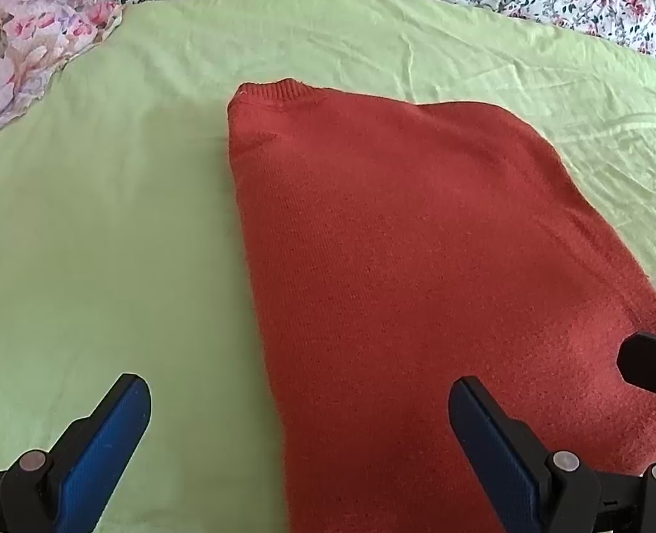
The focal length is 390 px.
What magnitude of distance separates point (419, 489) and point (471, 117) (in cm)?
25.1

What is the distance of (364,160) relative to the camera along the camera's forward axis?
234 millimetres

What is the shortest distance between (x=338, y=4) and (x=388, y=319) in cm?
44.2

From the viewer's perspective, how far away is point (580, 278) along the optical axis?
0.18m

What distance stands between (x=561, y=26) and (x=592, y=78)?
12.4 cm

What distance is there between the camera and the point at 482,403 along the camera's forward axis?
0.09m

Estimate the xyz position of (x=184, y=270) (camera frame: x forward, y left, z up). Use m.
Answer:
(0.218, 0.084, -0.003)

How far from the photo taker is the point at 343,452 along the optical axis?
0.14 metres

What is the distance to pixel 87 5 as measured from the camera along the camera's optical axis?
1.345 ft

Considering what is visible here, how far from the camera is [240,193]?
222 millimetres

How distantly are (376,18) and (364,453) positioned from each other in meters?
0.47

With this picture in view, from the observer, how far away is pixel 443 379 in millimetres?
149

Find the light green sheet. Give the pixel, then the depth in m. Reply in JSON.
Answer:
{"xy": [54, 256], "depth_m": 0.220}

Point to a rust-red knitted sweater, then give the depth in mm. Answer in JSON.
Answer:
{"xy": [421, 300], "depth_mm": 172}

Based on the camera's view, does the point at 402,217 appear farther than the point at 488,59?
No

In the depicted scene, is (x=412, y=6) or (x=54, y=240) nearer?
(x=54, y=240)

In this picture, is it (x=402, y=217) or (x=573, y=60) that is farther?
(x=573, y=60)

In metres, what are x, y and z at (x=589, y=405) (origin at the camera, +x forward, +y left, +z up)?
(0.140, -0.120, -0.062)

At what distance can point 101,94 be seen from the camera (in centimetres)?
33.8
